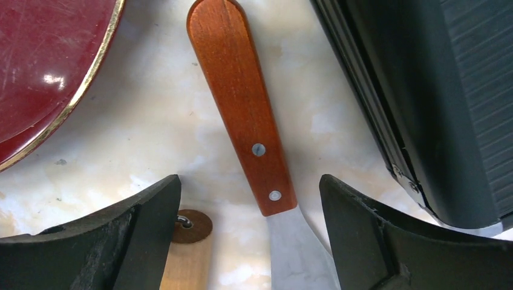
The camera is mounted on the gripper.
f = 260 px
Input: Horizontally speaking, is the spatula at x=218, y=27 right of the tool tip?
Output: nope
Input: Horizontally speaking, is the round red plate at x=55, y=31 right of the tool tip?
Output: nope
Input: What forward distance along the gripper's axis separates the fingertips from the round red plate?
Output: 3.2 centimeters
Input: Still short of the spatula at x=218, y=27 after the jaws advance 6 centimeters straight ahead?
Output: nope
